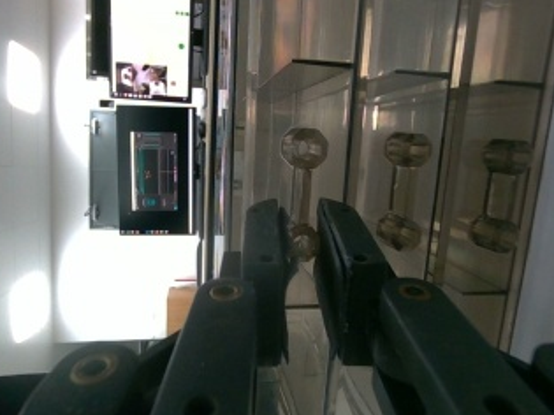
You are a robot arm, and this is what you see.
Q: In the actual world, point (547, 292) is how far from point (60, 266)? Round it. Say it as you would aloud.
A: three hundred twenty-four centimetres
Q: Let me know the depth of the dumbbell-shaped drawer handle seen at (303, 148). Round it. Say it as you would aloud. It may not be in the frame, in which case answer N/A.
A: nine centimetres
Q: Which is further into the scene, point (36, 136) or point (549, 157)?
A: point (36, 136)
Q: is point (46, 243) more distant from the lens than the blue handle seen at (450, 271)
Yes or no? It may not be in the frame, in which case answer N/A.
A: N/A
